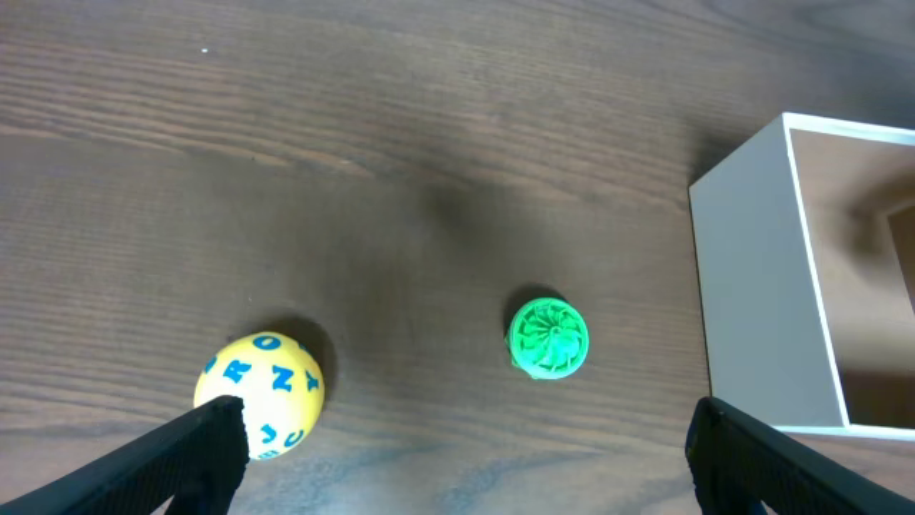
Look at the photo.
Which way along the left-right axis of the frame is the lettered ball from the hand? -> Left
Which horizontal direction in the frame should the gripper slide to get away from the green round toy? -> Left
